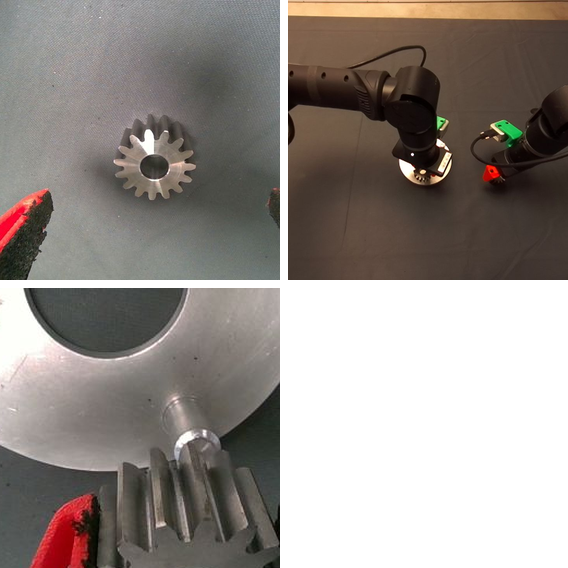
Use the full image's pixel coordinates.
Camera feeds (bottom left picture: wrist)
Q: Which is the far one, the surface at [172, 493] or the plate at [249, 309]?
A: plate at [249, 309]
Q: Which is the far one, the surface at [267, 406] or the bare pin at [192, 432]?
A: surface at [267, 406]
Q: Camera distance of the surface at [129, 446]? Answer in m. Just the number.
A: 0.153
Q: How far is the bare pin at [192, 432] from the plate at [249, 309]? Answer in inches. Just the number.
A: 1.8
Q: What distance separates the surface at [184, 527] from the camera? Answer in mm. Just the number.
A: 80
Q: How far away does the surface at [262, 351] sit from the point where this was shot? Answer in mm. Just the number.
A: 140
